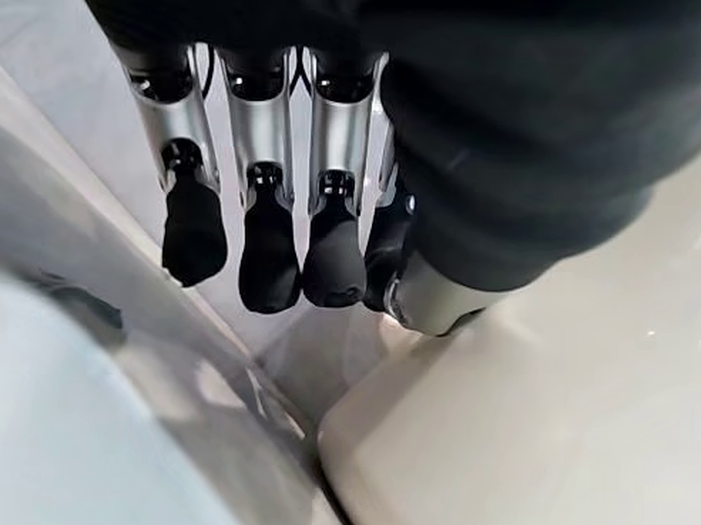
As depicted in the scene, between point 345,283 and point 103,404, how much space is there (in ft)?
0.250

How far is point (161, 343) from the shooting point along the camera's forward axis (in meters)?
0.113

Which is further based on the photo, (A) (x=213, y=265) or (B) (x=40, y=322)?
(A) (x=213, y=265)

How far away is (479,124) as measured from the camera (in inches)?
2.38

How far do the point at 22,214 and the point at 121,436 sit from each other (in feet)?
0.240

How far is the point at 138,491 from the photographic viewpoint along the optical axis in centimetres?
6.0

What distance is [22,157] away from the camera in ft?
0.546

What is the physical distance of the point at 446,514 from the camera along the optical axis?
0.409 ft

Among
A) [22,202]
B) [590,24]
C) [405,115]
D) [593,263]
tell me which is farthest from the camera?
[593,263]

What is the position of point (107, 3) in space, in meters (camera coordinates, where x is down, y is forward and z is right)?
(-0.041, 0.071, -0.038)

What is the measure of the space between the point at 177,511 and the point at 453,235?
6.6 cm

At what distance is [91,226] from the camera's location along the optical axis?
6.61 inches

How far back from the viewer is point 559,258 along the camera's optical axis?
8.1 cm

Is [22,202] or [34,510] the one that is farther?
[22,202]

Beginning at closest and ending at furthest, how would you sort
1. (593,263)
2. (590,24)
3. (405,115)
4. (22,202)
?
1. (590,24)
2. (405,115)
3. (22,202)
4. (593,263)

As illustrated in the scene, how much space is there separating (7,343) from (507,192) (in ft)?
0.236

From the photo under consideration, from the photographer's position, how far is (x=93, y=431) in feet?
0.196

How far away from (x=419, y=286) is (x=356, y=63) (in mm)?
62

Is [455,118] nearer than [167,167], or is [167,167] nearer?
[455,118]

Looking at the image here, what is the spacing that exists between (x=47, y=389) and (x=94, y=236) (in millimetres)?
114

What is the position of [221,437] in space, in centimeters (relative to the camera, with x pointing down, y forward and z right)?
(4.0, 9.6, -2.9)

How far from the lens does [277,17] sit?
0.212 feet

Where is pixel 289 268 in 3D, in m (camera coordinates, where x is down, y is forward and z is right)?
(0.002, 0.137, -0.019)
